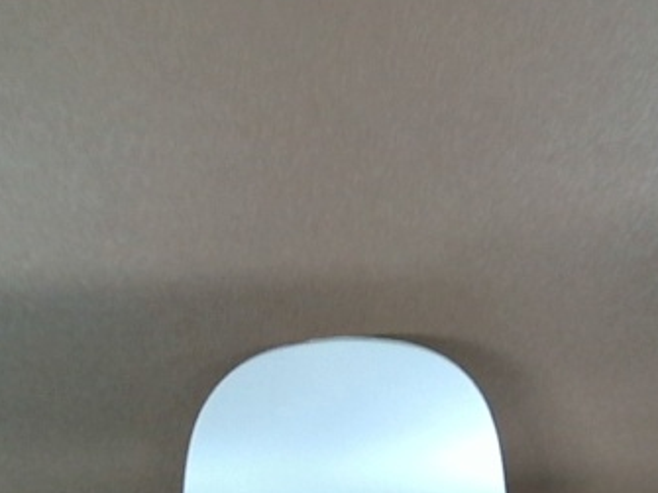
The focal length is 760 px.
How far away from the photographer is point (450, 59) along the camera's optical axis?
14.4cm

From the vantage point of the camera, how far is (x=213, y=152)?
5.91 inches

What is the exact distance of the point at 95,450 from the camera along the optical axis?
155 mm

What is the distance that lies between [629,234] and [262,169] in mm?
71

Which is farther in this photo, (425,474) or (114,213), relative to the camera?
(114,213)

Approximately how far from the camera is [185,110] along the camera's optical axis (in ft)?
0.49

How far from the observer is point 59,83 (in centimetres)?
15.3

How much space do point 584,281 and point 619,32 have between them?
48 mm

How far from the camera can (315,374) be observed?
135 mm

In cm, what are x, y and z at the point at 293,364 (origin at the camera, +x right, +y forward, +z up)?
(-0.6, 13.6, -2.1)

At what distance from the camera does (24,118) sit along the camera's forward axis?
15.5cm

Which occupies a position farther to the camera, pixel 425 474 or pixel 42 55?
pixel 42 55

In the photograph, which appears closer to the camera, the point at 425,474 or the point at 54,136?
the point at 425,474

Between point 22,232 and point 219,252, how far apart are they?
39mm

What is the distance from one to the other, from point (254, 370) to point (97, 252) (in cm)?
4.2

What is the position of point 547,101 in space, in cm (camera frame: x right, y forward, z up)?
(4.1, 14.2, 2.8)

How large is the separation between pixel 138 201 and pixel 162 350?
3.0 centimetres

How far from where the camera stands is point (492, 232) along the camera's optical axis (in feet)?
0.47

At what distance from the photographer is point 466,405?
13.2cm

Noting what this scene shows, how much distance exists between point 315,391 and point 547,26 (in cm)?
8.0

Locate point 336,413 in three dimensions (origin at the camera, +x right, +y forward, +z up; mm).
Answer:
(2, 133, -29)
